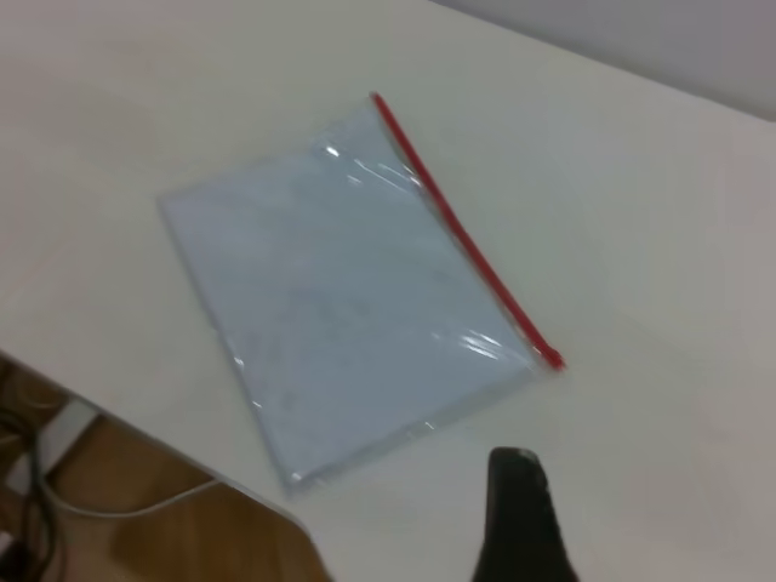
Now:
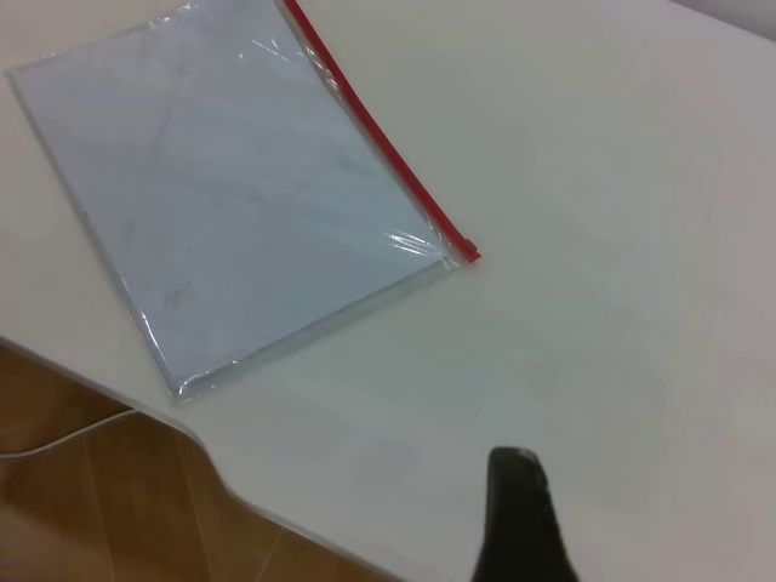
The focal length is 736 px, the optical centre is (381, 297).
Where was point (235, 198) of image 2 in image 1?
[344, 308]
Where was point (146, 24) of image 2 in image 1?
[271, 152]
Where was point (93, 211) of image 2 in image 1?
[224, 319]
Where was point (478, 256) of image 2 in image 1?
[562, 363]
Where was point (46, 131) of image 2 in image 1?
[186, 248]
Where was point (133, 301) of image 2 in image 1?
[255, 401]
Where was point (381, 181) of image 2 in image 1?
[473, 293]
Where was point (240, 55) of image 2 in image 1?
[351, 178]
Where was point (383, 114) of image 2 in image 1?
[477, 231]
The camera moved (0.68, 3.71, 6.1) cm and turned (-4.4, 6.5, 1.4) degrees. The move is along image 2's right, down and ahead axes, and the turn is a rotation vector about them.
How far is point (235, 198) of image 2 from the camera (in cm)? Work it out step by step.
In image 1: (344, 308)
Lens distortion: small
Without the rotation = (344, 308) rotated by (4.4, -6.5, -1.4) degrees = (259, 253)
Disparity in y = 253 - 198 = 55 px
Pixels from centre = 253 - 297 = -44 px
Depth = (focal length * move down - pixels from centre * move ahead) / disparity = (736 * 3.71 - (-44) * 6.1) / 55 = (2730.56 - (-268.4)) / 55 = 2998.96 / 55 = 54.5 cm
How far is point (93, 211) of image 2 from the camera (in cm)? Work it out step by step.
In image 1: (224, 319)
Lens distortion: small
Without the rotation = (224, 319) rotated by (4.4, -6.5, -1.4) degrees = (134, 267)
Disparity in y = 267 - 211 = 56 px
Pixels from centre = 267 - 297 = -30 px
Depth = (focal length * move down - pixels from centre * move ahead) / disparity = (736 * 3.71 - (-30) * 6.1) / 56 = (2730.56 - (-183)) / 56 = 2913.56 / 56 = 52.0 cm
